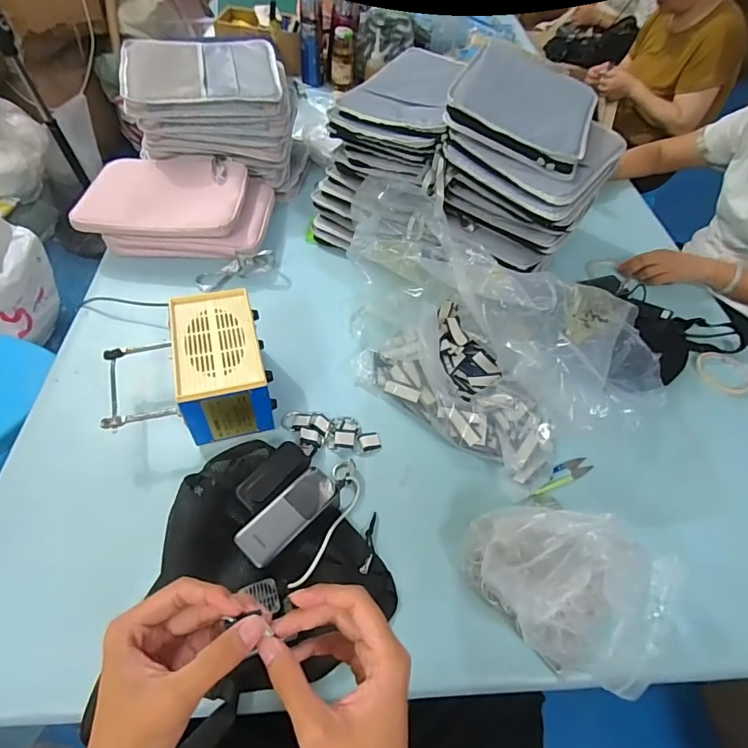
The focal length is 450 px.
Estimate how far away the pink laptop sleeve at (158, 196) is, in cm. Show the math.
Opposite edges: (81, 196), (245, 196)
Actual size ≈ 30.9 cm
Size in pixels = 245 − 81 = 164 px
Depth = focal length × actual size ÷ size in pixels = 450 × 30.9 ÷ 164 = 84.8 cm
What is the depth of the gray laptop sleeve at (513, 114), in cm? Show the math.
Opposite edges: (457, 76), (587, 142)
Actual size ≈ 23.8 cm
Size in pixels = √((587 − 457)² + (142 − 76)²) = 146 px
Depth = focal length × actual size ÷ size in pixels = 450 × 23.8 ÷ 146 = 73.4 cm
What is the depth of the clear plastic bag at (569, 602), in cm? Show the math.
Opposite edges: (465, 571), (675, 571)
Actual size ≈ 22.9 cm
Size in pixels = 675 − 465 = 210 px
Depth = focal length × actual size ÷ size in pixels = 450 × 22.9 ÷ 210 = 49.1 cm
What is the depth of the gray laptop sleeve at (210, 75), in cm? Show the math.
Opposite edges: (118, 71), (279, 71)
Actual size ≈ 32.2 cm
Size in pixels = 279 − 118 = 161 px
Depth = focal length × actual size ÷ size in pixels = 450 × 32.2 ÷ 161 = 90.0 cm
